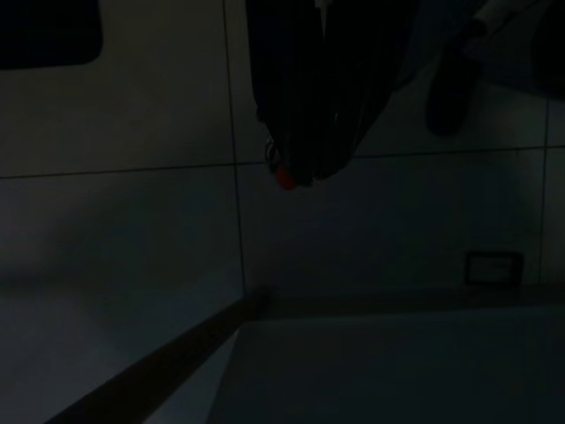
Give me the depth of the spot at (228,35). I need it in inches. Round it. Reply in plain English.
I'd say 24in.
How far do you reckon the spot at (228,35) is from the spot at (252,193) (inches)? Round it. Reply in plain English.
Estimated: 11in.
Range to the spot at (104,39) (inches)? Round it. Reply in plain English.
About 25in from the camera.
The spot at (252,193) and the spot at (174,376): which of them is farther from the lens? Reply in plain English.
The spot at (252,193) is the farther one.
